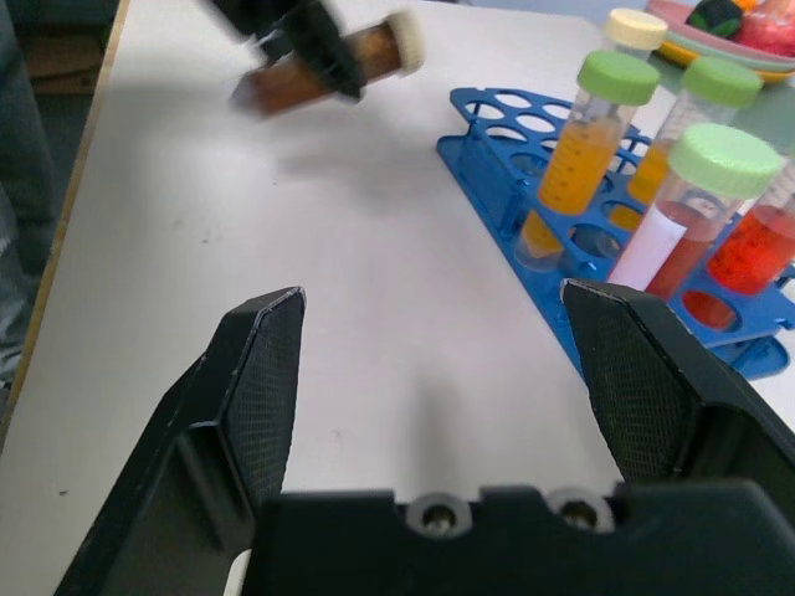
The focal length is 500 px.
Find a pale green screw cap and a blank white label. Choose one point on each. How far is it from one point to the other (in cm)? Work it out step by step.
Pale green screw cap: pixel (616, 77), depth ≈ 20.3 cm
Blank white label: pixel (655, 239), depth ≈ 18.4 cm
Difference in the image plane ≈ 6.9 cm
Depth difference = 20.3 − 18.4 = 1.9 cm
Straight-line distance = √(difference in the image plane² + depth difference²) = √(6.9² + 1.9²) = 7.2 cm
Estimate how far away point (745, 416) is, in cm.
6.0
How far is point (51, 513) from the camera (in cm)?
15.9
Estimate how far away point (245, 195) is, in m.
0.287
